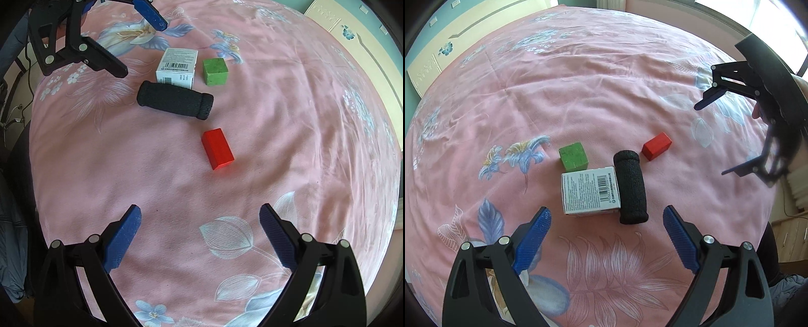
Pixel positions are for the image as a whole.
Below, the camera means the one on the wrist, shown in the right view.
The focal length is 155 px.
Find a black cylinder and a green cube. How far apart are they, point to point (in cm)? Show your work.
Black cylinder: at (631, 187), depth ~ 16.2 cm
Green cube: at (573, 156), depth ~ 17.9 cm
Offset across the image ~ 7.4 cm
Depth offset = 17.9 - 16.2 = 1.7 cm
Distance = sqrt(offset across the image**2 + depth offset**2) = sqrt(7.4**2 + 1.7**2) = 7.6 cm
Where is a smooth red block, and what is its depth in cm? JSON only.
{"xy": [657, 146], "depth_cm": 19.9}
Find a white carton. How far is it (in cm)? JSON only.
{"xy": [591, 190], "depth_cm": 14.8}
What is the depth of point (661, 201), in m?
0.18
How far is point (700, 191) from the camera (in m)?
0.19
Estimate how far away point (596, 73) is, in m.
0.28
